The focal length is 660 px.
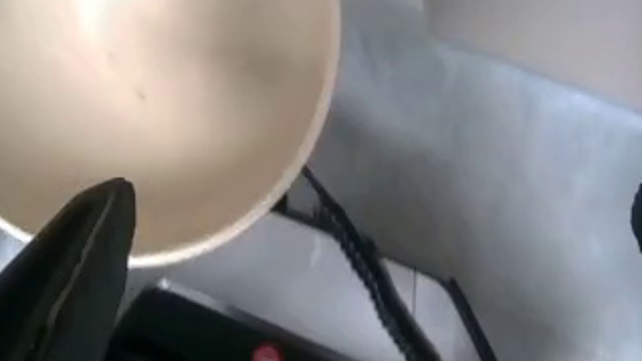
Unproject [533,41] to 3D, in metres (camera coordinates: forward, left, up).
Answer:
(0.579, -0.187, 0.122)

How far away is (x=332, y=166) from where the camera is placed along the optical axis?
0.800 meters

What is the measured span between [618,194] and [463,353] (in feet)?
1.066

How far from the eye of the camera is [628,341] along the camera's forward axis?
0.709m

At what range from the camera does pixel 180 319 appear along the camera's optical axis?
569 millimetres

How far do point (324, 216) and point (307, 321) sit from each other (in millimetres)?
90

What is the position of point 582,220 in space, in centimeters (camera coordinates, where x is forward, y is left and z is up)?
(73.4, -29.5, -4.6)

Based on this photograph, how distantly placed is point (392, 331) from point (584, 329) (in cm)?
31.0

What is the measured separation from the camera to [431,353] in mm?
523

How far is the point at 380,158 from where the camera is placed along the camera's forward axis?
0.789 metres

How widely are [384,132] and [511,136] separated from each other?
0.148 m

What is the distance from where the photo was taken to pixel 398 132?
787 millimetres

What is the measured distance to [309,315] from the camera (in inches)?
21.74

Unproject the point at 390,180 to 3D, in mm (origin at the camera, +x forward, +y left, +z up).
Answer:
(783, -83, -1)

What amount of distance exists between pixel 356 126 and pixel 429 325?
0.327m

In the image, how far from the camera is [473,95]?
0.773 metres

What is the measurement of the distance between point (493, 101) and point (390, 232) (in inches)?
7.65

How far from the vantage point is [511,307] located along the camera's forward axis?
2.427 ft
